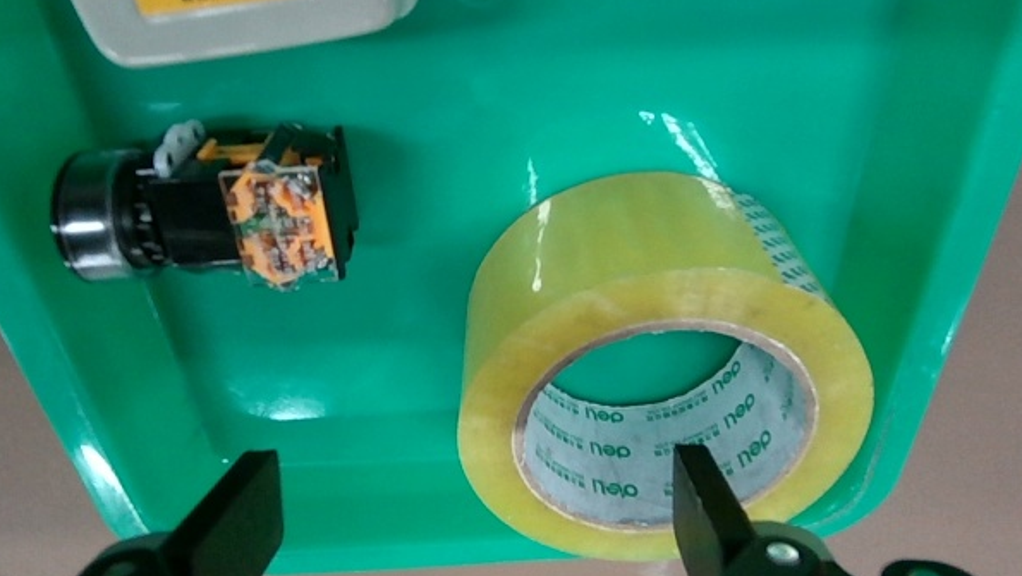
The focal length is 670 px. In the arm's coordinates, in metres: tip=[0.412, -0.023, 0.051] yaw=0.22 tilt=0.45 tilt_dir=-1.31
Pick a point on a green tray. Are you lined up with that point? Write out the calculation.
Green tray: pixel (644, 19)
Going straight down, the gripper lands at: (481, 428)
Error right in the image ≈ 0.044 m
Error up in the image ≈ 0.092 m
Image right, in the arm's axes = (cos(yaw), sin(yaw)) = (cos(0.22), sin(0.22)) = (0.976, 0.218)
Image up, in the arm's axes = (-sin(yaw), cos(yaw)) = (-0.218, 0.976)
Move = error right * image right + error up * image up = 0.044 * (0.976, 0.218) + 0.092 * (-0.218, 0.976) = (0.023, 0.099) m
Target = tip + move = (0.412, -0.023) + (0.023, 0.099) = (0.435, 0.076) m
Distance to move = sqrt(0.023^2 + 0.099^2) = 0.102 m
Lined up (within 0.02 m)? 0.102 >= 0.02, so no
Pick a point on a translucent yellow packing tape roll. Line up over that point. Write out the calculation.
Translucent yellow packing tape roll: pixel (626, 257)
Going straight down, the gripper lands at: (481, 428)
Error right in the image ≈ 0.036 m
Error up in the image ≈ 0.045 m
Image right, in the arm's axes = (cos(yaw), sin(yaw)) = (cos(0.22), sin(0.22)) = (0.976, 0.218)
Image up, in the arm's axes = (-sin(yaw), cos(yaw)) = (-0.218, 0.976)
Move = error right * image right + error up * image up = 0.036 * (0.976, 0.218) + 0.045 * (-0.218, 0.976) = (0.025, 0.052) m
Target = tip + move = (0.412, -0.023) + (0.025, 0.052) = (0.437, 0.029) m
Distance to move = sqrt(0.025^2 + 0.052^2) = 0.058 m
Lined up before the move (within 0.02 m)? 0.058 >= 0.02, so no
